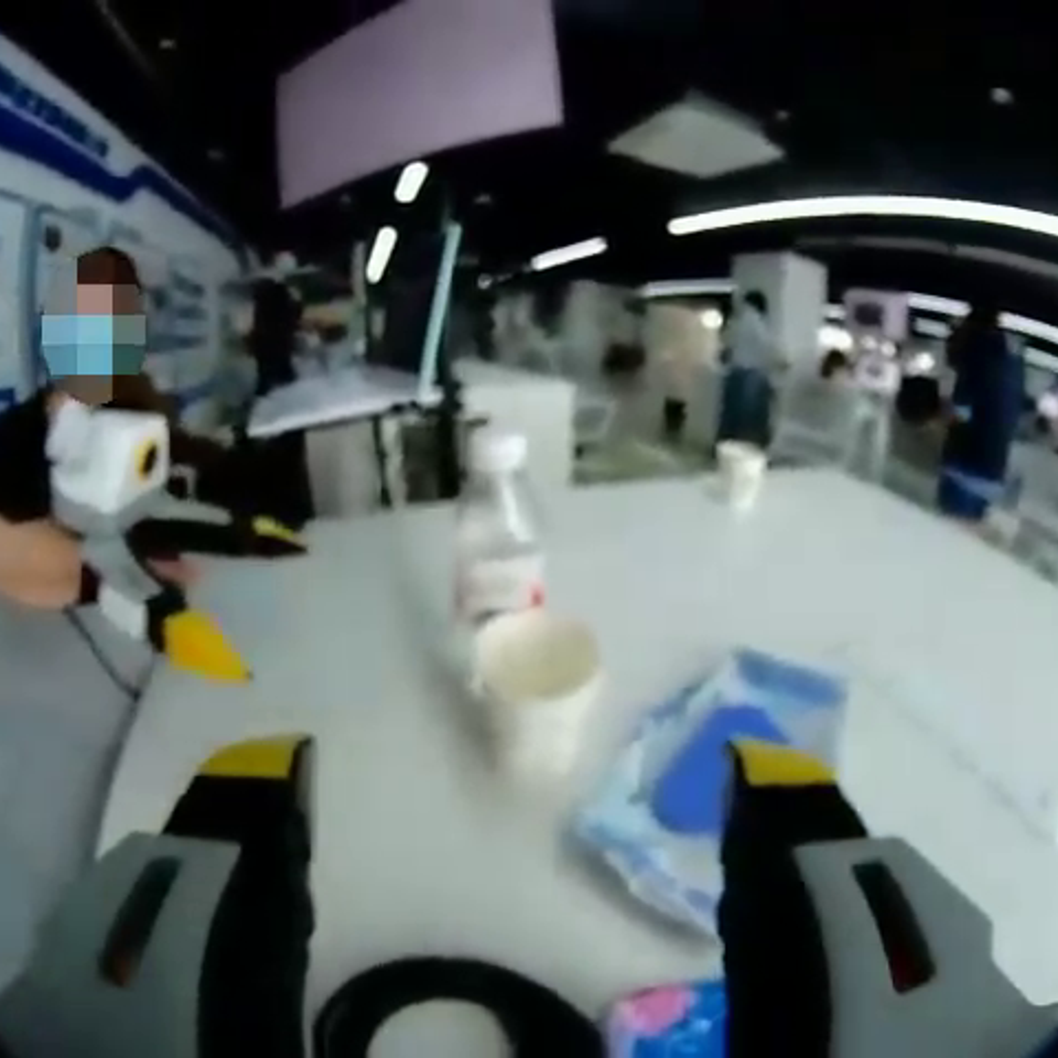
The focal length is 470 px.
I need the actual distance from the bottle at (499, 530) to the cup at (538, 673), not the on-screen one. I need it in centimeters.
9cm or so.
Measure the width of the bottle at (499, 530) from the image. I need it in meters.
Looks like 0.05m.
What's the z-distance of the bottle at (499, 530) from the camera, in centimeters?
I'd say 26cm.
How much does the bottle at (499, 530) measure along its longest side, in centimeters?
About 10cm.
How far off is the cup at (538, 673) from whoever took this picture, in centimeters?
About 27cm.
